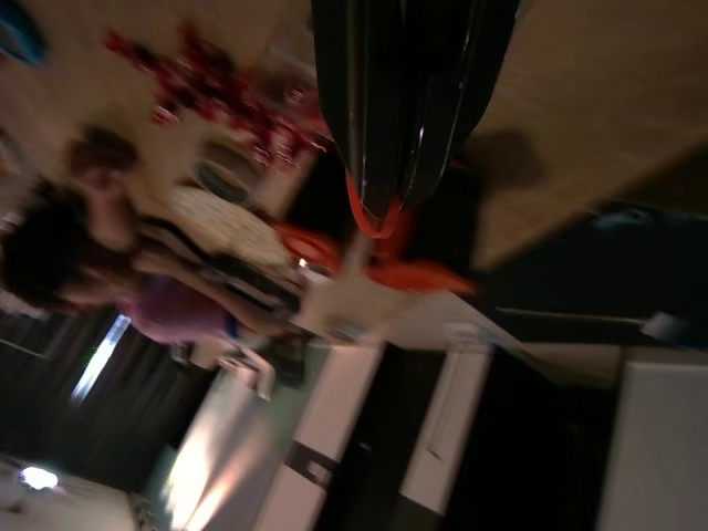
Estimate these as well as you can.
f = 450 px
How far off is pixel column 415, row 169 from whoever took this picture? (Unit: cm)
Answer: around 8.2cm
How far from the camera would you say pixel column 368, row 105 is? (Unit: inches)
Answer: around 2.6in
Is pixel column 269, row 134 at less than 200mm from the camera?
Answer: no
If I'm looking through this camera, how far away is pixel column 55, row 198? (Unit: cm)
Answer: around 92.6cm
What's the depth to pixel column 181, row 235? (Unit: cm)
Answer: around 91.8cm
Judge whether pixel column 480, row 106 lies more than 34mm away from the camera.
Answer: yes
